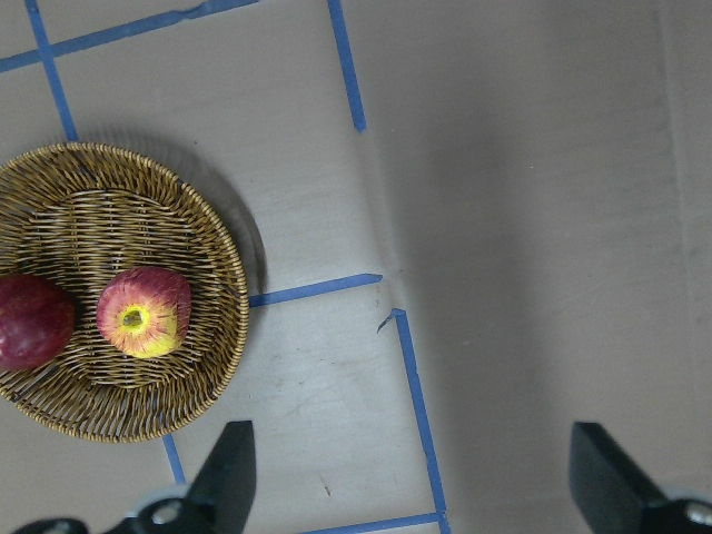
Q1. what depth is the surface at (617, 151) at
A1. Depth: 41.3 cm.

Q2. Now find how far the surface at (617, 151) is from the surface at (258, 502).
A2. ~45.0 cm

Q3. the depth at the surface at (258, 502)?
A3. Its depth is about 50.3 cm.

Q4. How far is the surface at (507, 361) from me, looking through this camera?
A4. Roughly 45.8 cm.

